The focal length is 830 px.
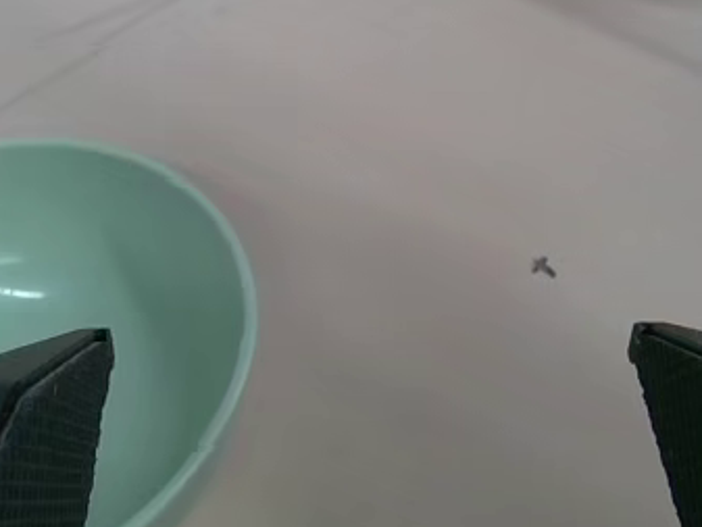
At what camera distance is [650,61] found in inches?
13.32

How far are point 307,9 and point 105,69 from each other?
0.09 meters

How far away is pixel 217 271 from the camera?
212mm

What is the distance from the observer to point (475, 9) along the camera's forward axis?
1.201ft

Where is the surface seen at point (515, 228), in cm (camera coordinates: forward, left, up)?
(27.4, -5.3, 1.1)

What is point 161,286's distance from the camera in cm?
22.7

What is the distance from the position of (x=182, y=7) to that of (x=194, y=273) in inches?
7.89

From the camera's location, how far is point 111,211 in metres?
0.23

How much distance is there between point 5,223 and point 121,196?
0.138 ft

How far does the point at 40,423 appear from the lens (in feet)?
0.24

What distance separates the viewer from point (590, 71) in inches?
13.18

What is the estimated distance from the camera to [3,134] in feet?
1.04

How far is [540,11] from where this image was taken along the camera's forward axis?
364mm

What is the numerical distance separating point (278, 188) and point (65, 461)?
209 mm

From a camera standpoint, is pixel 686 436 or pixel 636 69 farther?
pixel 636 69

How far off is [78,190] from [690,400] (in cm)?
19.1

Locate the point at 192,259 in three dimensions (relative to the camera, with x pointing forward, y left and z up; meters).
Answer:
(0.219, 0.043, 0.001)

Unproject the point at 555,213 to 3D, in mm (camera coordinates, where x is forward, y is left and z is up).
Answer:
(279, -67, 17)

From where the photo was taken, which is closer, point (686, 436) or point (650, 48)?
point (686, 436)

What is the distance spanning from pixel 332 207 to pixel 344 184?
0.041ft
